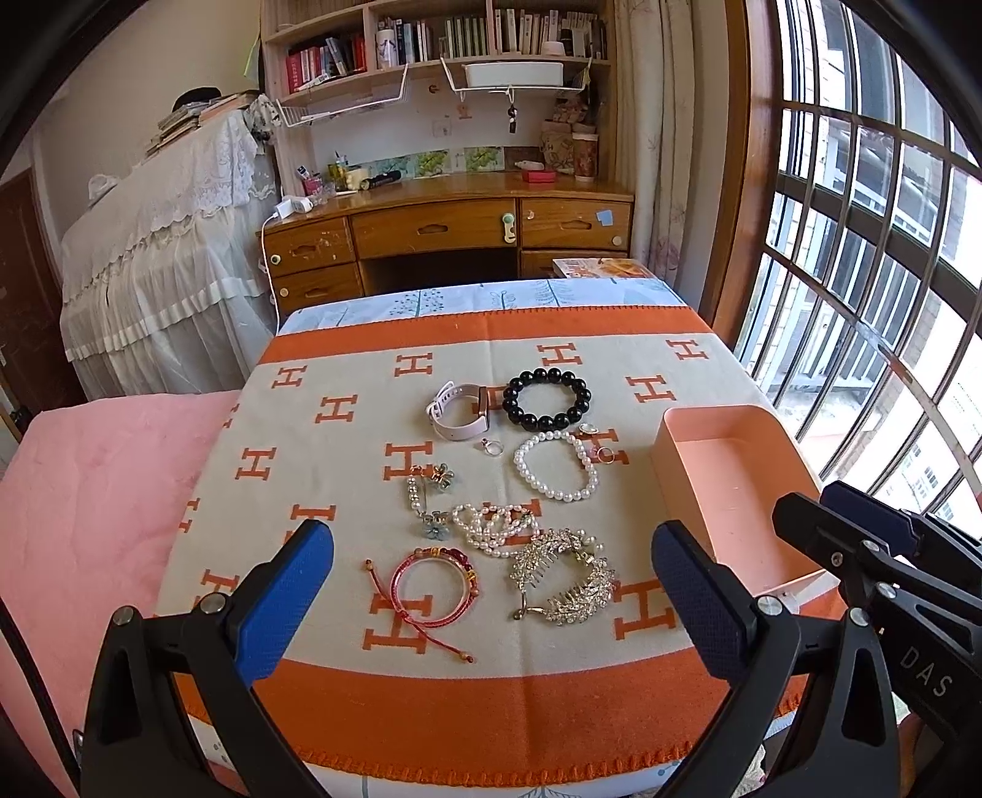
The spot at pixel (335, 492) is 0 mm above the table.
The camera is 261 mm above the table.
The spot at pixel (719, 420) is 30 mm above the table.
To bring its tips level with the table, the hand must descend 145 mm.
